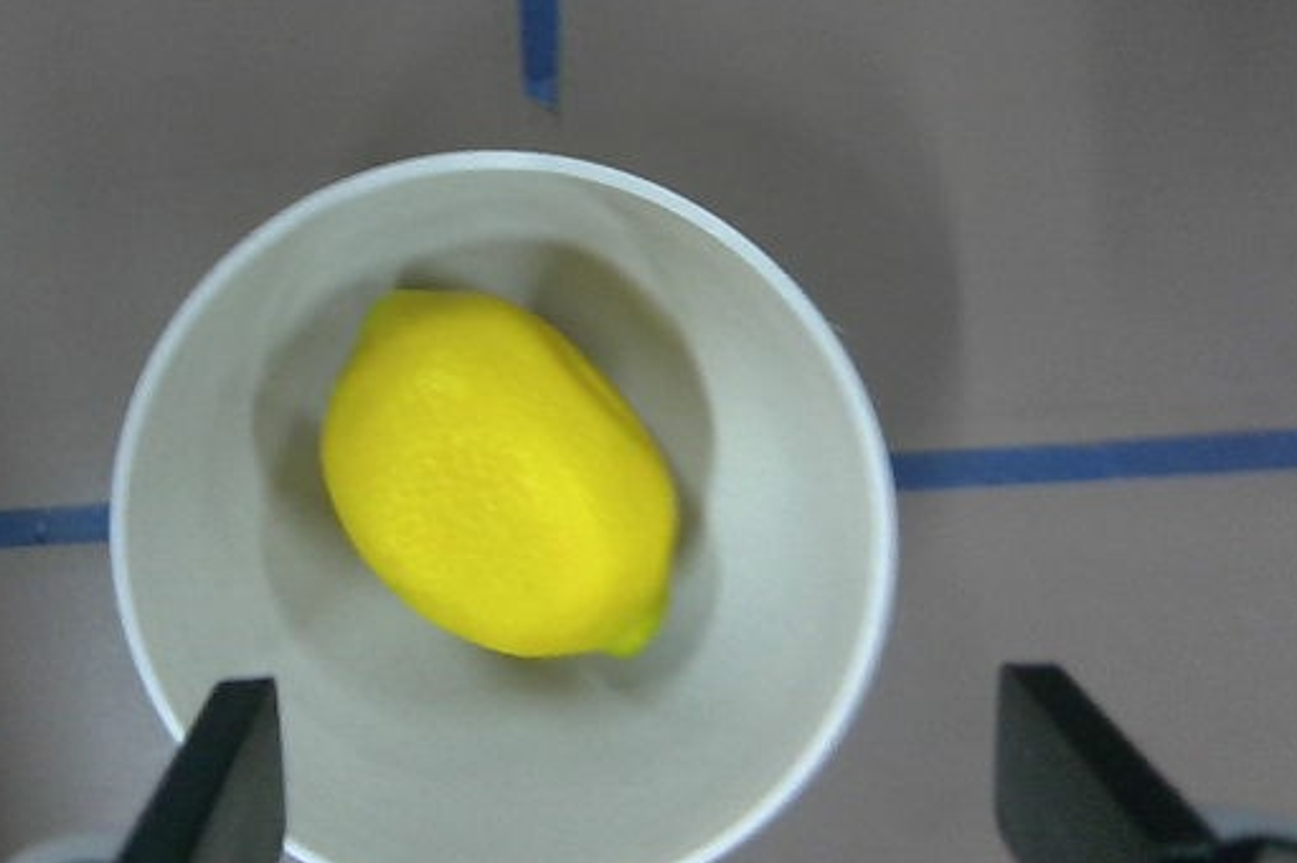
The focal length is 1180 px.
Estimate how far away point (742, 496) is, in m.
0.299
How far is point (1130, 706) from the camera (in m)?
0.320
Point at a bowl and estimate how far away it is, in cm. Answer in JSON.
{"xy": [445, 762], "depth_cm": 28.0}
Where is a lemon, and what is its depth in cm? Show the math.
Position in the image: (501, 488)
Endpoints: (332, 396), (671, 558)
Size in the image = sqrt((671 - 332)**2 + (558 - 396)**2) = 376 px
True size ~ 8.7 cm
Distance = focal length * true size / size in the image = 1180 * 8.7 / 376 = 27.3 cm
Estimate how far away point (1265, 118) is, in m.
0.303
